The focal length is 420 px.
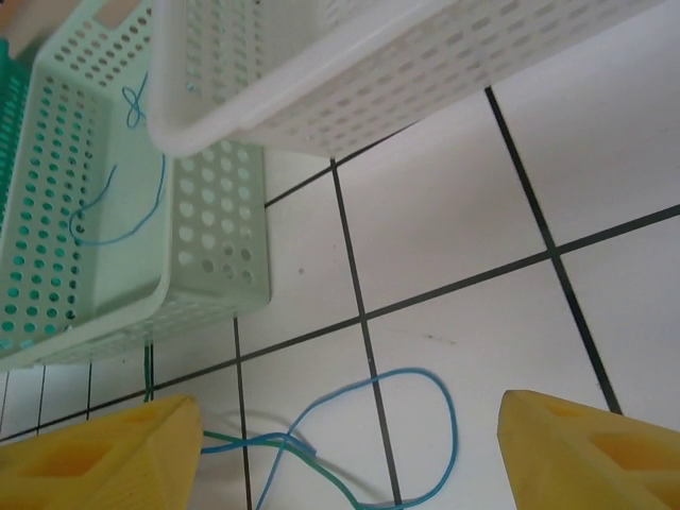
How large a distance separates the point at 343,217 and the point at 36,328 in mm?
300

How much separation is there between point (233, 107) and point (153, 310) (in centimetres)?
10.6

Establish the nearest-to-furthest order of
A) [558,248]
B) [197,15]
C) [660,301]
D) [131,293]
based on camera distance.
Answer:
[660,301], [558,248], [197,15], [131,293]

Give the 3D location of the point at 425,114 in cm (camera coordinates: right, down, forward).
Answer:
(4.6, -7.9, 22.7)

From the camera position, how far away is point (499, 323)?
18.7 cm

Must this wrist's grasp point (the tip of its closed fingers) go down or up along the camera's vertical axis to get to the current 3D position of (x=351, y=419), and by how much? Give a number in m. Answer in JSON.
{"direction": "down", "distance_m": 0.049}

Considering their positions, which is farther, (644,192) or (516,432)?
(644,192)

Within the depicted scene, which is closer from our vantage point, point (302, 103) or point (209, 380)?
point (302, 103)

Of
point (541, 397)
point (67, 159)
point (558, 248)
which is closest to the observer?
point (541, 397)

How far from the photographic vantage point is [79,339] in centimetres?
24.2

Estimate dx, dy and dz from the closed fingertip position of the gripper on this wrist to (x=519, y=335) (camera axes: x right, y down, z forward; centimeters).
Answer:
(7.6, -0.2, 8.8)

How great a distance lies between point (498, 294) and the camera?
18.9 centimetres

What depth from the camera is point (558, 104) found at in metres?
0.193

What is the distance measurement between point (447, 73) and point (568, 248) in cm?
9.3

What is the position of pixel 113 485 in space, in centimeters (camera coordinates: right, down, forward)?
(-3.3, 3.3, 6.0)

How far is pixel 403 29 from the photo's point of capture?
128 mm

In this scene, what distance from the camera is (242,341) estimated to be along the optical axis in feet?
0.915

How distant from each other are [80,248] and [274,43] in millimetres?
288

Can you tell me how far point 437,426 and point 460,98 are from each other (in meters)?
0.165

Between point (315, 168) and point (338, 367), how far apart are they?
0.128 m

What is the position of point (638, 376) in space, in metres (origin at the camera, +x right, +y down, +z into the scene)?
(0.110, 0.043, 0.154)

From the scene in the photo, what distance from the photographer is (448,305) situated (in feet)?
0.663

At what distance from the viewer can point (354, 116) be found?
0.203 metres

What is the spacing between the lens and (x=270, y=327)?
26.7cm

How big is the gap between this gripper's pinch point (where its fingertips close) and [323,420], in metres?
0.146

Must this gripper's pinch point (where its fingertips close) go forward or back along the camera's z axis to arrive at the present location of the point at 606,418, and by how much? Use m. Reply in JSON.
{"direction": "back", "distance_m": 0.019}

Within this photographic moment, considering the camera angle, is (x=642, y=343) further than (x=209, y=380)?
No
